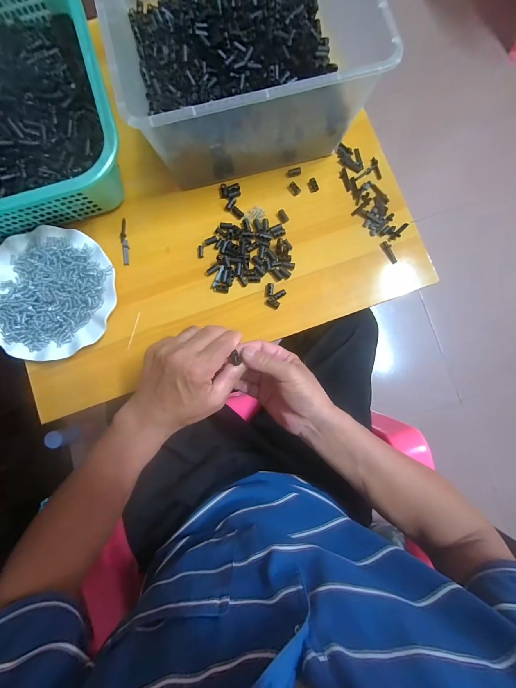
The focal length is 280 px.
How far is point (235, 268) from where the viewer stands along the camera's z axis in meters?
0.41

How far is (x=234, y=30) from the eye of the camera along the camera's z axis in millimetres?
392

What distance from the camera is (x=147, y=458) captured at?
0.30 m

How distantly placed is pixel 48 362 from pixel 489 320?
1.77 meters

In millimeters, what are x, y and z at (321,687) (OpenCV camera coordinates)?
(38, 206, 170)

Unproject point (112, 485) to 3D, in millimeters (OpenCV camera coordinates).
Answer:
(-153, 149, 296)

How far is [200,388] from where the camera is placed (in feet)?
0.92

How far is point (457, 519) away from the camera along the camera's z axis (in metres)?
0.31

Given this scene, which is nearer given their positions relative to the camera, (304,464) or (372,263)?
(372,263)

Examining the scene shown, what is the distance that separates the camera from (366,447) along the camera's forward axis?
1.049ft

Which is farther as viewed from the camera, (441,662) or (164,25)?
(164,25)

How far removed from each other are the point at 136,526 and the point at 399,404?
4.443 ft

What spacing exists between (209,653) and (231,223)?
0.45 metres

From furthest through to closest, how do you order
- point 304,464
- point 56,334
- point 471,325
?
point 471,325, point 304,464, point 56,334

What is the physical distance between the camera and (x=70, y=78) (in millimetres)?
398

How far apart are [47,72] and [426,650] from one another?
742mm

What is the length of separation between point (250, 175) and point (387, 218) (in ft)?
0.70

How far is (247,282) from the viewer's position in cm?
41.0

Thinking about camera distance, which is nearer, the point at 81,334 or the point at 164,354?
the point at 164,354

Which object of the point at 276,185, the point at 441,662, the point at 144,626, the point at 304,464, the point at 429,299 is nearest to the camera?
the point at 441,662

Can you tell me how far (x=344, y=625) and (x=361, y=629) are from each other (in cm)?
1.2

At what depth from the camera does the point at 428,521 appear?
0.32 metres

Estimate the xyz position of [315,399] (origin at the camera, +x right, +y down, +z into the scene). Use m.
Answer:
(0.064, 0.061, 0.311)
